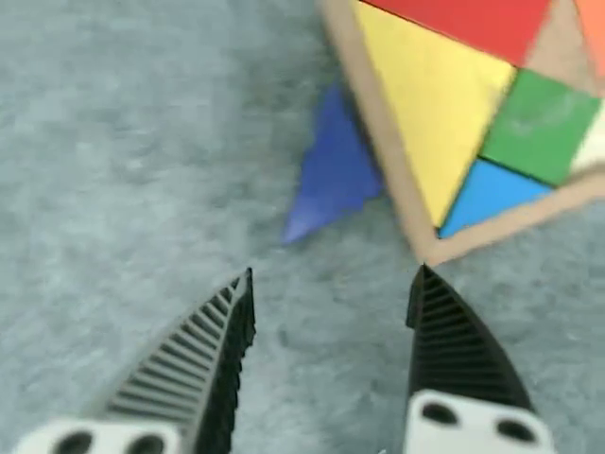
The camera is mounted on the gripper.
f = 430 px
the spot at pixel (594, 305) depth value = 191 millimeters
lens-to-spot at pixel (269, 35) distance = 171 millimeters
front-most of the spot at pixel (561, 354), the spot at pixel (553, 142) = the spot at pixel (553, 142)
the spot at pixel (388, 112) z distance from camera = 167 millimeters
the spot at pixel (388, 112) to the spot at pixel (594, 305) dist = 127 millimeters
